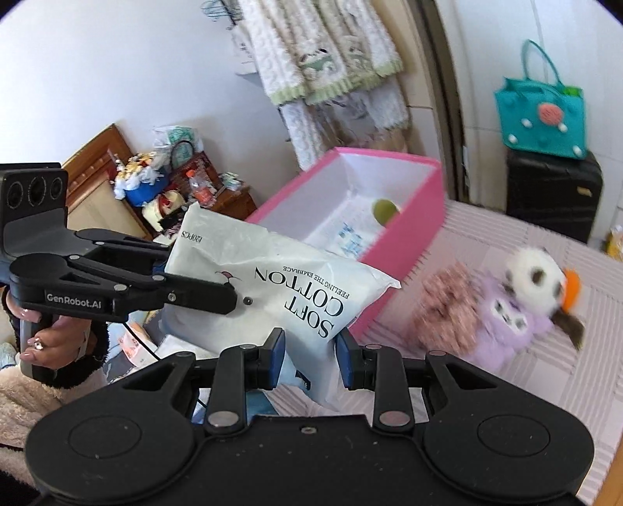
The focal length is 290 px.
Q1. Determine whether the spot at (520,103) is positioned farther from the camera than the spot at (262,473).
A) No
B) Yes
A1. B

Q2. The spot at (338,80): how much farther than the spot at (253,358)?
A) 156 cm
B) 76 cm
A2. B

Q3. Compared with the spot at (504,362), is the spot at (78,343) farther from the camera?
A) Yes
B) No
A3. B

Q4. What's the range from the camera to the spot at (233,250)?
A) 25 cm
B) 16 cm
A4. B

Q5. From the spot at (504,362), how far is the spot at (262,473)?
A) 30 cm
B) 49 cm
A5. A

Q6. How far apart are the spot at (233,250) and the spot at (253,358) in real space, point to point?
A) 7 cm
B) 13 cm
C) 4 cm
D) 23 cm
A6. A

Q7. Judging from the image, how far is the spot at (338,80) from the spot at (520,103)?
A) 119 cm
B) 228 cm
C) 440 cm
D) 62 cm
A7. D

